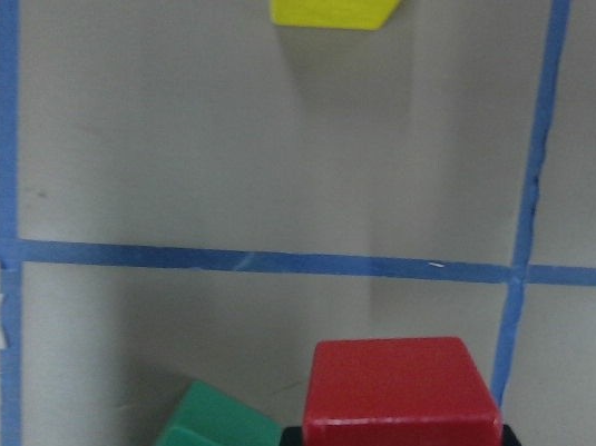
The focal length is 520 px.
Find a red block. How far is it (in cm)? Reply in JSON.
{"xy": [402, 423], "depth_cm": 12.6}
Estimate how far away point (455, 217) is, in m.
0.26
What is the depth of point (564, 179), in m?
0.26
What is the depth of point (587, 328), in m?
0.28
